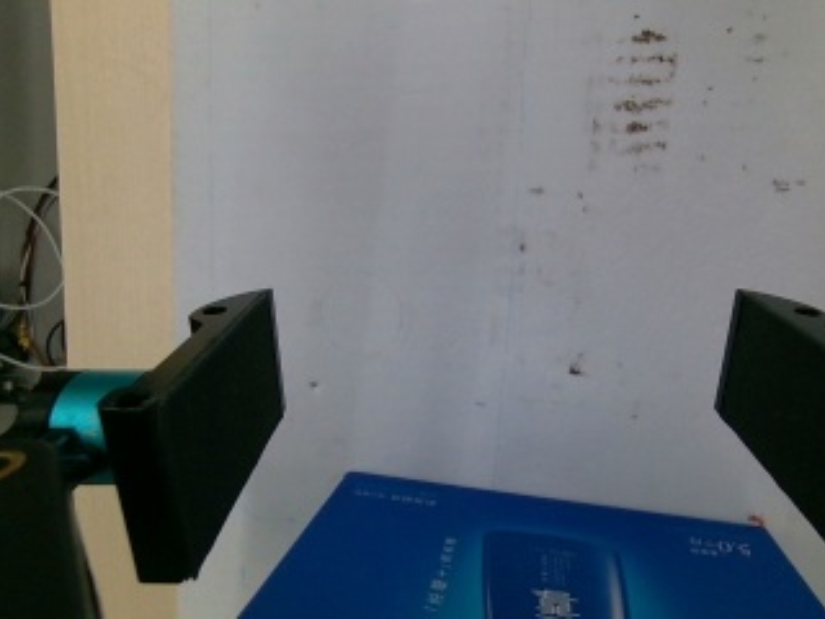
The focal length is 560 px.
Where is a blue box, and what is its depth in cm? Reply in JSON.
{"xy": [416, 548], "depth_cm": 27.1}
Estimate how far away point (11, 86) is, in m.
1.028
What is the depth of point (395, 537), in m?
0.278
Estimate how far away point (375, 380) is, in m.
0.333
